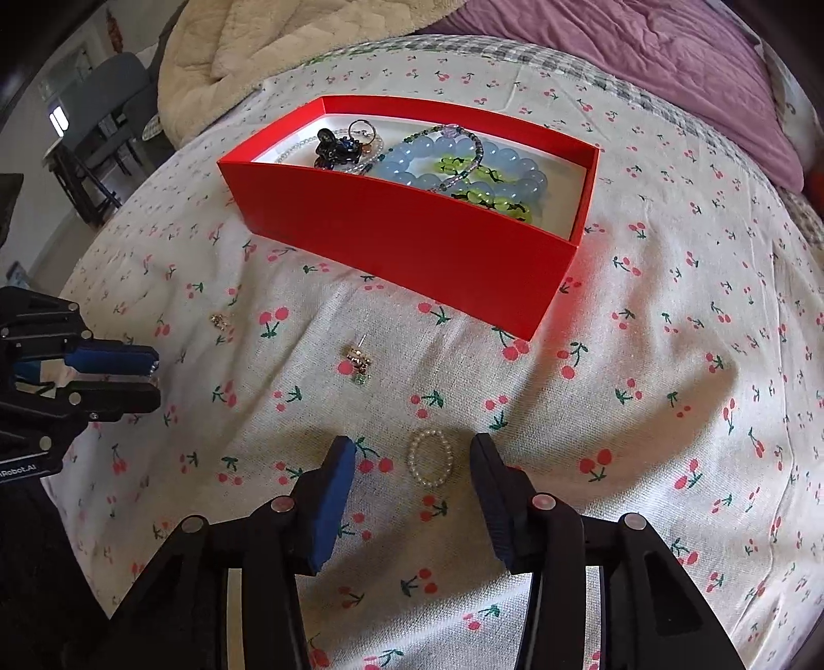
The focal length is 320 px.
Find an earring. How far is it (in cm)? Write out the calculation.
Location: (359, 359)
Edge pixels: (355, 345), (365, 383)
Size in the image = sqrt((365 - 355)**2 + (383 - 345)**2) = 39 px
True size ~ 1.7 cm
Depth = focal length * true size / size in the image = 320 * 1.7 / 39 = 13.9 cm
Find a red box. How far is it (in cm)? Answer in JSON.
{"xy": [479, 261], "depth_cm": 10.4}
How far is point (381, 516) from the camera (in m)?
0.104
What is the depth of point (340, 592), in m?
0.089
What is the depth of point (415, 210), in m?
0.098
